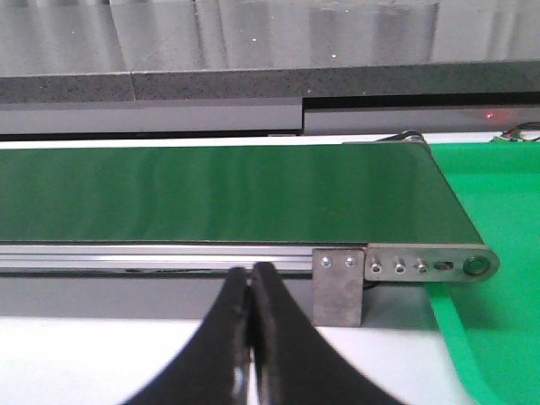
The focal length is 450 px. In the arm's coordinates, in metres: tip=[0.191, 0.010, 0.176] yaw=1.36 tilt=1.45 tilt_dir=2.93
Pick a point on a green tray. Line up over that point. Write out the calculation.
Green tray: pixel (488, 319)
Spot straight below the gripper: below the picture
Offset right in the picture ≈ 0.158 m
Offset up in the picture ≈ 0.144 m
Picture right, in the arm's axes = (cos(yaw), sin(yaw)) = (cos(1.36), sin(1.36)) = (0.209, 0.978)
Picture up, in the arm's axes = (-sin(yaw), cos(yaw)) = (-0.978, 0.209)
Move = offset right · picture right + offset up · picture up = 0.158 · (0.209, 0.978) + 0.144 · (-0.978, 0.209) = (-0.108, 0.185) m
Target = tip + move = (0.191, 0.010) + (-0.108, 0.185) = (0.083, 0.195) m
Distance to move = √((-0.108)² + 0.185²) = 0.214 m
Lined up already (within 0.02 m)? 0.214 ≥ 0.02, so no
